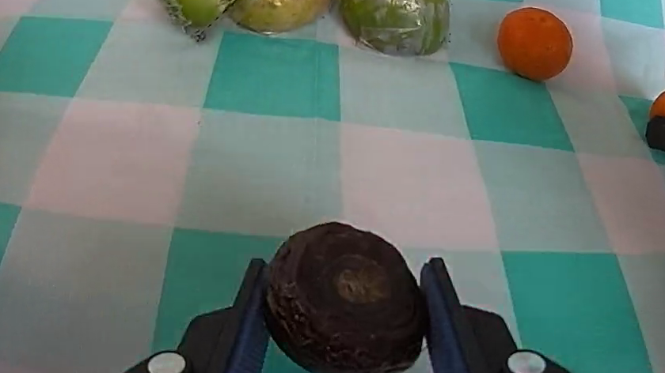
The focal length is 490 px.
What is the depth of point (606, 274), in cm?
17.2
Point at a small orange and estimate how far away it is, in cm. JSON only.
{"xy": [533, 42], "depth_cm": 23.5}
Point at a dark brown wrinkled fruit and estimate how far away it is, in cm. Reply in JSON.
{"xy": [344, 299], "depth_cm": 10.3}
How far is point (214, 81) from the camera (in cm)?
20.4
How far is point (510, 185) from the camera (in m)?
0.195
